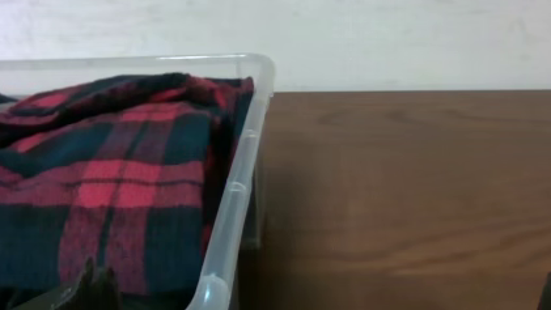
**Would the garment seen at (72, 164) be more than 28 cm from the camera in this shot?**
Nope

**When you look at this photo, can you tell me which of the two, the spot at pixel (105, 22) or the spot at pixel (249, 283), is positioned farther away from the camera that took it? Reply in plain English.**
Farther: the spot at pixel (105, 22)

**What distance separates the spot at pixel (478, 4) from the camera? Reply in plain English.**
Its depth is about 51.9 cm.

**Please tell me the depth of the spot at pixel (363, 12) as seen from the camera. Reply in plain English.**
That's 54.0 cm.

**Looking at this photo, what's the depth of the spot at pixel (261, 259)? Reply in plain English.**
Roughly 34.0 cm.

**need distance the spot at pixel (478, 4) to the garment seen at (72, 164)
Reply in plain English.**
That's roughly 52.0 cm.

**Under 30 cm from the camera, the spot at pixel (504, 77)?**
Nope

